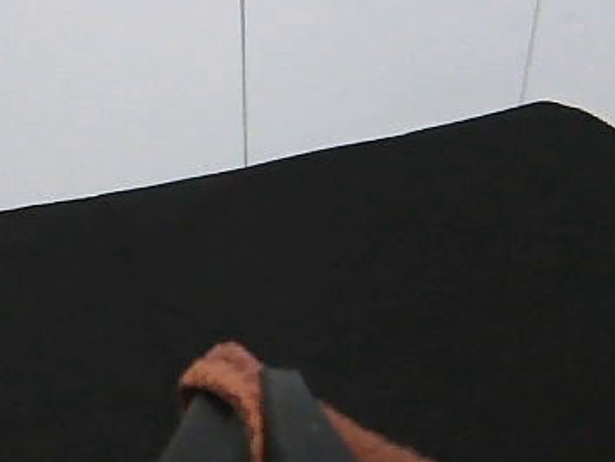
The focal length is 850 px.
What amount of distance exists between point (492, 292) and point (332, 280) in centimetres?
14.5

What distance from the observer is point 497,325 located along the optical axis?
76.0 centimetres

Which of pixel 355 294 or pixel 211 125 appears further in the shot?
pixel 211 125

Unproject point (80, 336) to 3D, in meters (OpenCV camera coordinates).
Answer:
(-0.198, 0.092, 0.742)

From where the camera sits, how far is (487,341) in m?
0.742

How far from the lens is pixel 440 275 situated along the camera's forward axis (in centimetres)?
82.3

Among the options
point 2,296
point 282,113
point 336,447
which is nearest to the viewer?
point 336,447

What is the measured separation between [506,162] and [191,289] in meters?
0.421

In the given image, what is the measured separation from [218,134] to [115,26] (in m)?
0.179

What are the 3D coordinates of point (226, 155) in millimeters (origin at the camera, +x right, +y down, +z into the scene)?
(-95, -89, 1006)

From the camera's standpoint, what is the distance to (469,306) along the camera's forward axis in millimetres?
783

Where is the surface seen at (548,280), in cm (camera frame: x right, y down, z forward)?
(22.2, 4.5, 81.7)

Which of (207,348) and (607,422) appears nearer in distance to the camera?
(607,422)

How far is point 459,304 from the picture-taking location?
785 mm

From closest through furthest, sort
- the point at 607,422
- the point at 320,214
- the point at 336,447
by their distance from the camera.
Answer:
1. the point at 336,447
2. the point at 607,422
3. the point at 320,214

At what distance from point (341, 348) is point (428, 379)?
77 millimetres

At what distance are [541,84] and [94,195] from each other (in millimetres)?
616

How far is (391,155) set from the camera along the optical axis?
102.3cm

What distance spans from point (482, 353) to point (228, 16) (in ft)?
1.465

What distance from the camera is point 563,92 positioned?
47.44 inches

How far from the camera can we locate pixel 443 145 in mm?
1049

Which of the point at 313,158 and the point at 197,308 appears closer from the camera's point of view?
the point at 197,308

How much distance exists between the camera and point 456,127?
1085 mm
